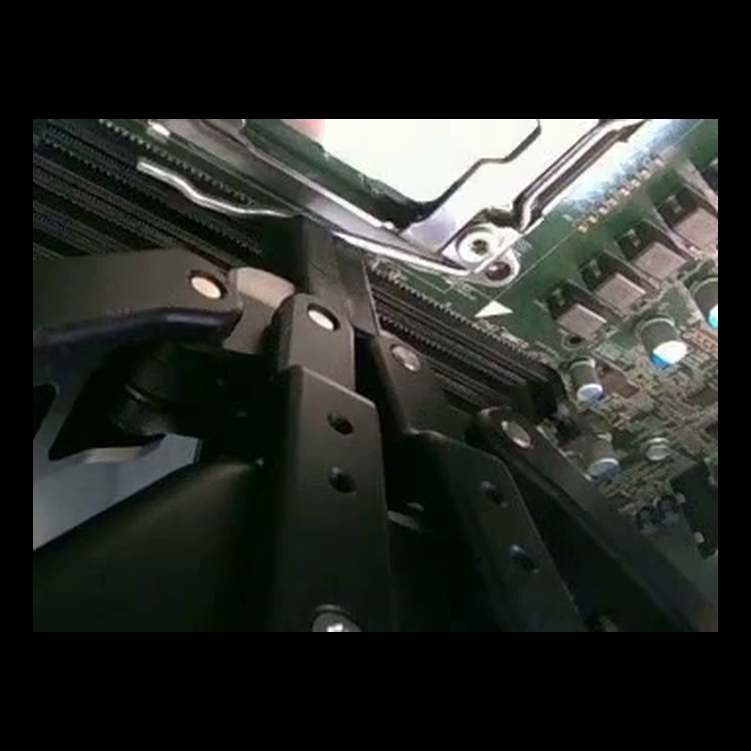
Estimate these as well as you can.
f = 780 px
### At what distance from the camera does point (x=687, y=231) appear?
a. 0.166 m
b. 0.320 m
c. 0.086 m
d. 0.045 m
a

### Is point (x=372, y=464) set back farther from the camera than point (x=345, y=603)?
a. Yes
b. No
a

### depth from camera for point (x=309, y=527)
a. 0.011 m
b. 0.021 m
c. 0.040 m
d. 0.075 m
d

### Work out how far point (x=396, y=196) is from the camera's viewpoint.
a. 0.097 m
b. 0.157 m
b

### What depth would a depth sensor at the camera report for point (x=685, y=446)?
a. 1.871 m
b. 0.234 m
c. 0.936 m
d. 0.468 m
b

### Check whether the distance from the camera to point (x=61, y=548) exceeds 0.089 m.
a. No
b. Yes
a

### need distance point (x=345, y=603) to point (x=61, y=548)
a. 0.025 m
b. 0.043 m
a

